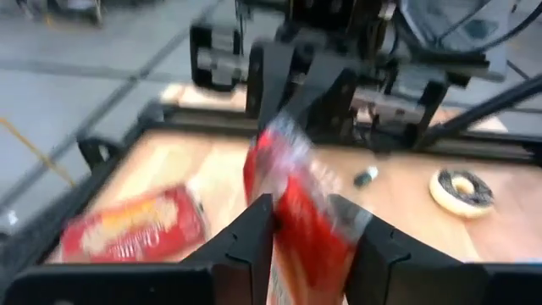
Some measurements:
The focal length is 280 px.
With x increasing to the right across the image, is the x-coordinate of the red popcorn packet at (140, 231) greater than that of the snack packet at (320, 227)? Answer: no
Knock the red popcorn packet at (140, 231) into the snack packet at (320, 227): which way does the snack packet at (320, 227) go on camera, left or right? Answer: right
